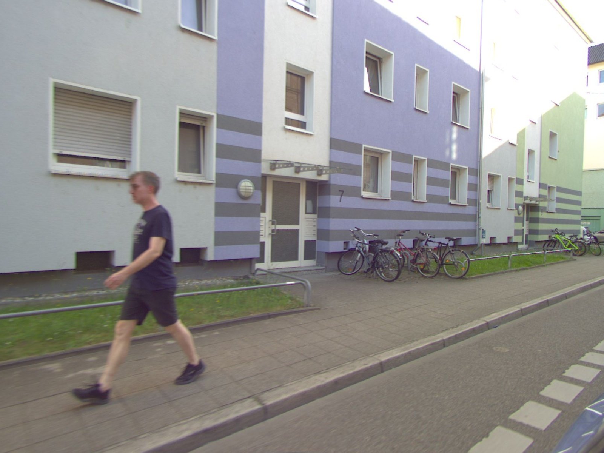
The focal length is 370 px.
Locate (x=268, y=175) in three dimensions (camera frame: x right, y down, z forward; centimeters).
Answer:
(-79, -115, 874)

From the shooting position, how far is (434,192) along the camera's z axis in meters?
12.4

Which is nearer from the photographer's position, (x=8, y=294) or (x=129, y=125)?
(x=8, y=294)

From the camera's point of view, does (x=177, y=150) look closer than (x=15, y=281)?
No

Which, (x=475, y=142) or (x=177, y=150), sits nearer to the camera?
(x=177, y=150)

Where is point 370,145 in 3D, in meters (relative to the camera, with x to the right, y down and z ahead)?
(1.88, -2.15, 10.34)

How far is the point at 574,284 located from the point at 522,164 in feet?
30.6

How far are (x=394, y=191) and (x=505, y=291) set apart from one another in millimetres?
4222

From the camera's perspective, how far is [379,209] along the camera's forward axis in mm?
10637

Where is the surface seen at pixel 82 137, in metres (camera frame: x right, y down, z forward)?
(-3.62, -1.42, 6.11)

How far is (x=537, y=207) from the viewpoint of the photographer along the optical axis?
61.6 ft

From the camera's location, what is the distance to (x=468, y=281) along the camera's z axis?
8.80m

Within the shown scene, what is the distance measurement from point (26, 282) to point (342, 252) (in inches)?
256

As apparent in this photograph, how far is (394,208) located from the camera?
1106 centimetres

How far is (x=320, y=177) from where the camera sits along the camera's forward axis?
927 centimetres

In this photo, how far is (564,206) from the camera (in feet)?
67.9

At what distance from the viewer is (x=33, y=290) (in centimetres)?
567

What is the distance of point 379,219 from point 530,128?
11.6m

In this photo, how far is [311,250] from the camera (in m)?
9.82

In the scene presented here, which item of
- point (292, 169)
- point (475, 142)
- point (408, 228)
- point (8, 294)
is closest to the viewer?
point (8, 294)

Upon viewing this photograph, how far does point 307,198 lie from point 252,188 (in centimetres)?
199

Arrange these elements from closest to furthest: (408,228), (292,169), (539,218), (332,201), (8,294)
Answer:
(8,294)
(292,169)
(332,201)
(408,228)
(539,218)

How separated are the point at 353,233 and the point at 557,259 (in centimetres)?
945
